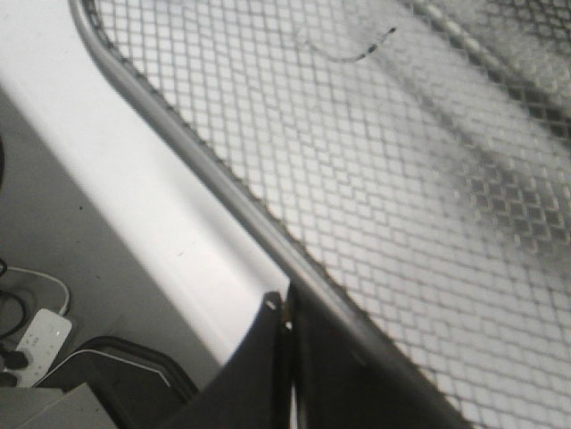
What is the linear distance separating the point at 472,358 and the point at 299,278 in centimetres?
8.4

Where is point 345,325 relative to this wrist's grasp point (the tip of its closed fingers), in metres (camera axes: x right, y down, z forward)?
(0.015, 0.003, 0.010)

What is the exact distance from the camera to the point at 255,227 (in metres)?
0.146

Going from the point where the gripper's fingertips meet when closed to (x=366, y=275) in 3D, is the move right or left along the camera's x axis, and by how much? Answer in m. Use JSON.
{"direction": "right", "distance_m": 0.031}

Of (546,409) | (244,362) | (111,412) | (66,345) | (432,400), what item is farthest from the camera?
(66,345)

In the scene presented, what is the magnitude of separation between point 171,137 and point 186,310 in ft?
0.230

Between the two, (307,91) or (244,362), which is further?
(307,91)

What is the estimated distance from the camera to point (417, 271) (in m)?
0.178

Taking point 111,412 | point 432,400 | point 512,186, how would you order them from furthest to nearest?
1. point 111,412
2. point 512,186
3. point 432,400

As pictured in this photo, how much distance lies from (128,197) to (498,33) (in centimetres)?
18.2

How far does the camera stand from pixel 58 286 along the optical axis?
91.1 cm

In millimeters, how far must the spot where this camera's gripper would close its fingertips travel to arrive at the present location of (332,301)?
17

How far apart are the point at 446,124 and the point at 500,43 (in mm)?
48

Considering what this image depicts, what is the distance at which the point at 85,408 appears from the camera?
25.81 inches

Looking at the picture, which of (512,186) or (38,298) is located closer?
(512,186)

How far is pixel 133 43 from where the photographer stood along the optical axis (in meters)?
0.199

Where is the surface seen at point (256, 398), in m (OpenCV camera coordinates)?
(-0.004, 0.030, 0.069)

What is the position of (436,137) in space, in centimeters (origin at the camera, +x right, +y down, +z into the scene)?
(6.7, -2.9, 19.2)

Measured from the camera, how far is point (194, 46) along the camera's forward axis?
204 mm

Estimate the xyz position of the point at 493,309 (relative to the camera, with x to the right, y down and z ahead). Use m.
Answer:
(0.082, 0.041, 0.173)

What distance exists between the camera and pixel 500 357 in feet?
0.552

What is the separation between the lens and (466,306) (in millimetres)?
174

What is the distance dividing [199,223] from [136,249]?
29 mm

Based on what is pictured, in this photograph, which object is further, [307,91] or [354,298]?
[307,91]

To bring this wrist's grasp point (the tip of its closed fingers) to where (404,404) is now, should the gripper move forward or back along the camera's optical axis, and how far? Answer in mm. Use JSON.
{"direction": "back", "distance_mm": 50}

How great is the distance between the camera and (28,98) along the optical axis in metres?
0.207

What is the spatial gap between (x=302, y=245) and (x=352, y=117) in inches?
2.66
